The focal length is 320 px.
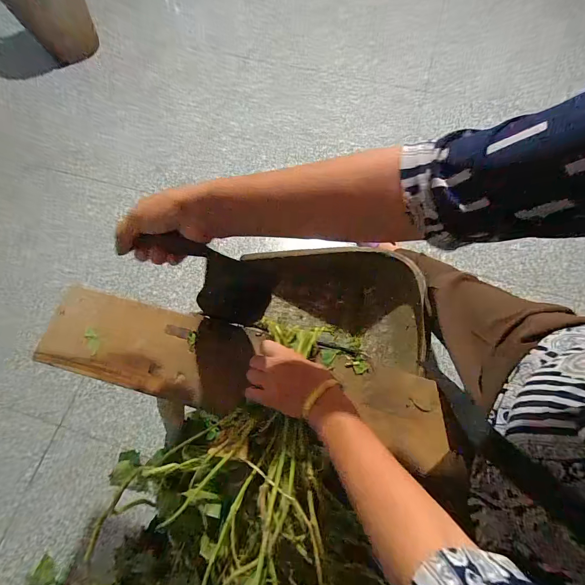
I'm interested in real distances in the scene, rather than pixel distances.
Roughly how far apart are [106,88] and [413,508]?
1833 mm

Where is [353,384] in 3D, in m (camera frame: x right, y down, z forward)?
(0.088, 0.134, 0.470)

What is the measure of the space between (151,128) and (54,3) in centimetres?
64.3

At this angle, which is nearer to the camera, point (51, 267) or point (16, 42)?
point (51, 267)

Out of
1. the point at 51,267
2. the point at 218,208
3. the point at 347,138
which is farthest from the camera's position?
the point at 347,138

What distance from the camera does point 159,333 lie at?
1.621 feet

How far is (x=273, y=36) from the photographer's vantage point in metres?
1.552

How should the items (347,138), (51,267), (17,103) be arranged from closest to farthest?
(51,267) → (347,138) → (17,103)

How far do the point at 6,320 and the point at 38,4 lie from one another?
50.91 inches

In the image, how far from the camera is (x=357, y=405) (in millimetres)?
461

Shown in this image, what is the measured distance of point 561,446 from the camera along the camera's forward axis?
29.6 centimetres

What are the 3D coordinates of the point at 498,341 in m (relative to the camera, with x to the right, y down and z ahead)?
(0.312, 0.074, 0.488)

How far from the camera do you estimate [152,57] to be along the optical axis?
4.895 ft

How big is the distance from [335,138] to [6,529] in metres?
1.596

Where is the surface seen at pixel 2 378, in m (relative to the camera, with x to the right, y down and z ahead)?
(-0.871, 0.258, 0.972)

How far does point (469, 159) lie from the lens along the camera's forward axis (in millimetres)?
232

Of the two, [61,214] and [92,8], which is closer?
[61,214]

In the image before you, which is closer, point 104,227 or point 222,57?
point 104,227

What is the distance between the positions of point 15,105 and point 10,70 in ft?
0.565

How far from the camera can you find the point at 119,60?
4.916ft

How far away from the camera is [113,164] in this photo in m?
1.250

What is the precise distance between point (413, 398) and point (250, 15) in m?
1.721

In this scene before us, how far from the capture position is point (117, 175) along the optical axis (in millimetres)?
1234
